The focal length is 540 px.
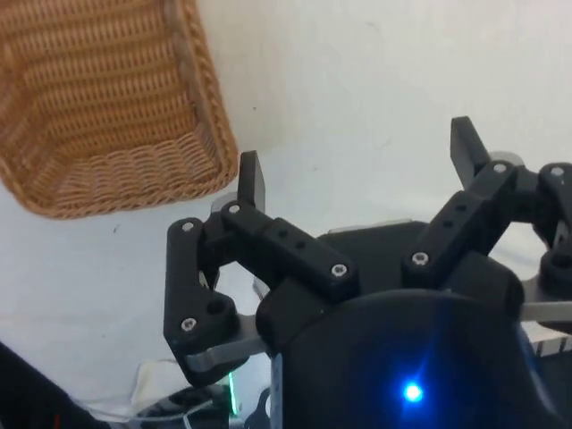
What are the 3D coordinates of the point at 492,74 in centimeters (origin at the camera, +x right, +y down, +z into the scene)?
(19.1, -13.9, 51.0)

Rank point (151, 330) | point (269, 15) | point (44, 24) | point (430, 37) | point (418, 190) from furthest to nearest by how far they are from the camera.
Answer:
point (151, 330), point (418, 190), point (430, 37), point (269, 15), point (44, 24)

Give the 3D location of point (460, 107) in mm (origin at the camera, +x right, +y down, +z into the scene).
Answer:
(169, -114, 534)

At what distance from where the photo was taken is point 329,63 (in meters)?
0.478

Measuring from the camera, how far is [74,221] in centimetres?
57.9

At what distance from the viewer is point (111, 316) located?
0.713 meters

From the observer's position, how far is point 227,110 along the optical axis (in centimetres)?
50.0

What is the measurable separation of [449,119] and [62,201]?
374 millimetres

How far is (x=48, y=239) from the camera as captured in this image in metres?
0.595

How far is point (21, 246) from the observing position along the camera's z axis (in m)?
0.596

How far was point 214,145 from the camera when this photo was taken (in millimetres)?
464

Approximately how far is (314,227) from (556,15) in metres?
0.316

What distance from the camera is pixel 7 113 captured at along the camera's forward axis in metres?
0.432

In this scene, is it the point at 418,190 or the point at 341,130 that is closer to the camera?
the point at 341,130

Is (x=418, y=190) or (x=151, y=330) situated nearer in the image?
(x=418, y=190)

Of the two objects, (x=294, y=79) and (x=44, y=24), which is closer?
(x=44, y=24)

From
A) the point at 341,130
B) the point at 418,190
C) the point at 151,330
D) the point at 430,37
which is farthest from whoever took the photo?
the point at 151,330

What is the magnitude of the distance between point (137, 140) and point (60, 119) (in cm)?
6.5

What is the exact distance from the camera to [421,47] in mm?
479

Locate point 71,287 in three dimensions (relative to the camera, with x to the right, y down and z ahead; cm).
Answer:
(-26.1, 7.6, 65.9)

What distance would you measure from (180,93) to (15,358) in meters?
0.508

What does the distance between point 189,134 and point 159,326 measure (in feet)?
1.129

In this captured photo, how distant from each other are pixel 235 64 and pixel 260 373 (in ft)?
1.820
